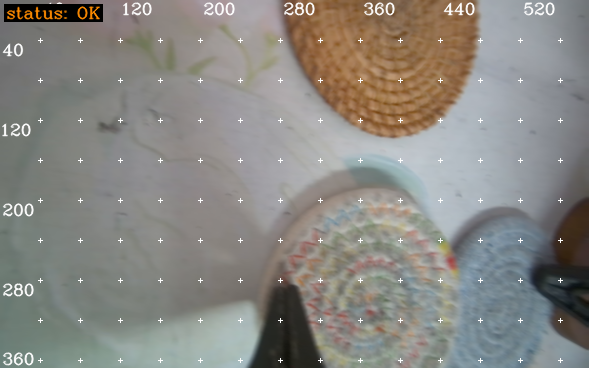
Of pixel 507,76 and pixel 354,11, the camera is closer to pixel 354,11.
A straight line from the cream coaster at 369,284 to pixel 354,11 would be 119 millimetres long.
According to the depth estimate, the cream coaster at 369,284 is 107 millimetres from the camera.
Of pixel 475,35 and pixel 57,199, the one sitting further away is pixel 475,35.
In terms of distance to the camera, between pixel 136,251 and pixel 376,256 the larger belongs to pixel 376,256.
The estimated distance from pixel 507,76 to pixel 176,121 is 190 millimetres.
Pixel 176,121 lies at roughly 85 millimetres from the camera.
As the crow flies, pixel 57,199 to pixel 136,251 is 32 millimetres.
